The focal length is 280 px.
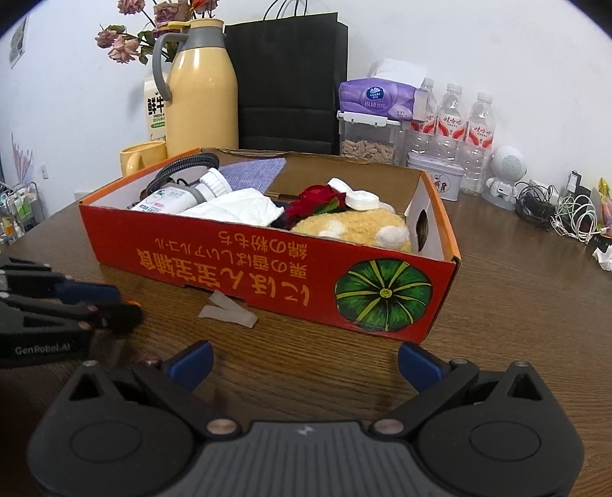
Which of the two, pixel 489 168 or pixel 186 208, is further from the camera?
pixel 489 168

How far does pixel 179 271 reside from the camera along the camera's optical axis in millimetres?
211

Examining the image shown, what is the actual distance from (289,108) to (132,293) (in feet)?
1.45

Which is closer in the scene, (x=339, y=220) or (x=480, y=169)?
(x=339, y=220)

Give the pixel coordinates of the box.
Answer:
(268, 275)

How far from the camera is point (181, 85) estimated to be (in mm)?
358

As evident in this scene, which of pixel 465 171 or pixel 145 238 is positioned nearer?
pixel 145 238

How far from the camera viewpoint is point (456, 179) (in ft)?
1.43

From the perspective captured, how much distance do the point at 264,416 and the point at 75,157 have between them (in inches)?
53.65

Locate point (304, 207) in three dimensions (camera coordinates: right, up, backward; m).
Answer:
(-0.002, 0.058, -0.235)

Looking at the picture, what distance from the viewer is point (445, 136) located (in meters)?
0.47

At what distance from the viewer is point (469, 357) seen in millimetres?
177

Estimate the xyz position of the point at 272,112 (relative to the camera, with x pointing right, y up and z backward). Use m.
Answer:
(-0.068, 0.322, -0.492)

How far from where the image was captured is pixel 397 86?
37.0cm

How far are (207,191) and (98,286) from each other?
136mm

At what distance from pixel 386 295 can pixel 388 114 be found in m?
0.38

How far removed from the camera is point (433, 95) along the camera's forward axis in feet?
1.48

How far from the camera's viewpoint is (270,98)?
47.8 cm
